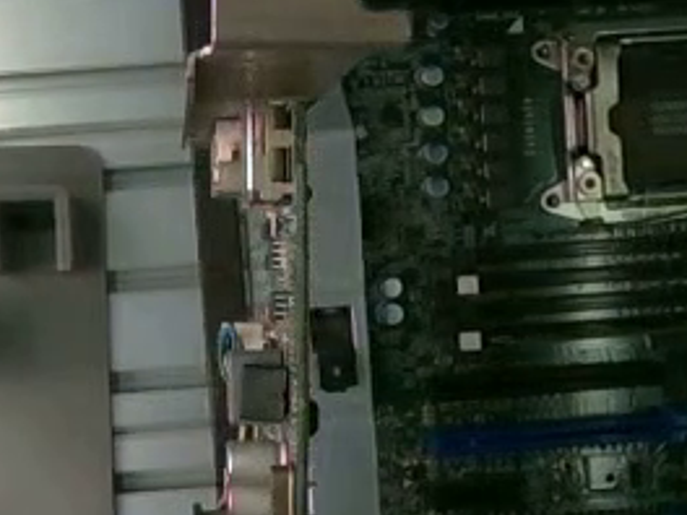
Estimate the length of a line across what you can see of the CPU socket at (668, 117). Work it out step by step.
Real size ≈ 7.4 cm
Edge pixels: (663, 20), (675, 217)
Apparent size = √((675 - 663)² + (217 - 20)²) = 197 px
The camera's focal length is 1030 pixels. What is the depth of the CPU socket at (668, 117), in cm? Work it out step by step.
Depth = focal length · real size / apparent size = 1030 · 7.4 / 197 = 38.7 cm
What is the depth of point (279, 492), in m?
0.152
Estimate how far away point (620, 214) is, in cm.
38.3
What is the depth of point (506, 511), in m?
0.389
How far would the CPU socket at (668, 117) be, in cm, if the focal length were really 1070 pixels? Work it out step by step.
Depth = focal length · real size / apparent size = 1070 · 7.4 / 197 = 40.2 cm
